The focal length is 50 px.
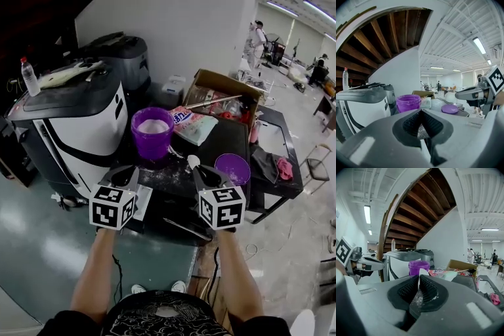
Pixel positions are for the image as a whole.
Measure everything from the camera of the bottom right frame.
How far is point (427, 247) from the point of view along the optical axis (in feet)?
5.668

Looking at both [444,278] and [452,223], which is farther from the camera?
[452,223]

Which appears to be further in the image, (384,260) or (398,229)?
(398,229)

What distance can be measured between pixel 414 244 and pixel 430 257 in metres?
1.129

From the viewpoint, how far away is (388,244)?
1563 mm

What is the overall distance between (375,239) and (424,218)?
456.8cm

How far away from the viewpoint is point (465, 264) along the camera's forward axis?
690 millimetres

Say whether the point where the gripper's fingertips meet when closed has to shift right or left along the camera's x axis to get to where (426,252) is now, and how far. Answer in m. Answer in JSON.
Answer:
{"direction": "right", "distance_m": 0.163}

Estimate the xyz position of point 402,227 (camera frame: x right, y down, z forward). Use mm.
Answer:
(-488, -654, 1227)

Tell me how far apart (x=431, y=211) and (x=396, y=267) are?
1.461m

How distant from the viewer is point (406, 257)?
0.625 m

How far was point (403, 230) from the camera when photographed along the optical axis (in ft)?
4.184

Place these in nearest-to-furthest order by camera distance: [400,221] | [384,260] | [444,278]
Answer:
[444,278] → [384,260] → [400,221]

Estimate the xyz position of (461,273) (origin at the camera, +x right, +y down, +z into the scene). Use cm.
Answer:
(50.3, 26.1, 47.5)

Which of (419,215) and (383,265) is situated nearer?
(383,265)

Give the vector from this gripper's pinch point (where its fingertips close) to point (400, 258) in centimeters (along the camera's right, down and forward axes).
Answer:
(-24.2, 3.5, 48.7)

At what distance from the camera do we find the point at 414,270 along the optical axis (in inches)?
12.29

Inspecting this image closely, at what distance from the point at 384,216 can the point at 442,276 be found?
6.704ft

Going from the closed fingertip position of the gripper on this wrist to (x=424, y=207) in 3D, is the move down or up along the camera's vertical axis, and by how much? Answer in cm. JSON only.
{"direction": "up", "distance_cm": 104.4}

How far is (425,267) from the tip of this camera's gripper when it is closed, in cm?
21.2

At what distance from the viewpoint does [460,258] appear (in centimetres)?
110.2

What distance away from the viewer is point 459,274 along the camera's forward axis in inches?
17.32

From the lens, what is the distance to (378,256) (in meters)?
1.238

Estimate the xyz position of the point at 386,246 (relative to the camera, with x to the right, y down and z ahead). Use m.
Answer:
(-1.140, -0.168, 1.514)

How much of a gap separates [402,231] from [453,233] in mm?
1423

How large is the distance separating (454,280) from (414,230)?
1597 millimetres

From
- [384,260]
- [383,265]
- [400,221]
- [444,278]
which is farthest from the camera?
[400,221]
